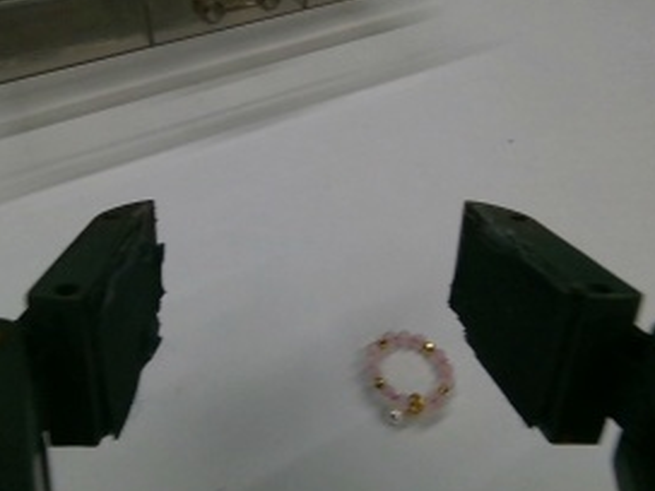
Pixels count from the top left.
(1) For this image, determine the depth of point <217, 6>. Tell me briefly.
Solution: It's 7.9 inches away.
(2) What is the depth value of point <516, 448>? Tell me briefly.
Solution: The camera is 5.8 inches from point <516, 448>.
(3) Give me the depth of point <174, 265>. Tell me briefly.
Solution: Its depth is about 7.0 inches.
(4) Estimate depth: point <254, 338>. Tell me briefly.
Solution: Maybe 6.4 inches.
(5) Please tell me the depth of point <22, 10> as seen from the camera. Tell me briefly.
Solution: Estimated at 6.7 inches.
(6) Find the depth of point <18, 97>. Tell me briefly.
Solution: About 9.1 inches.
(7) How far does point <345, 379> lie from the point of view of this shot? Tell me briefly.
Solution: I'd say 6.2 inches.
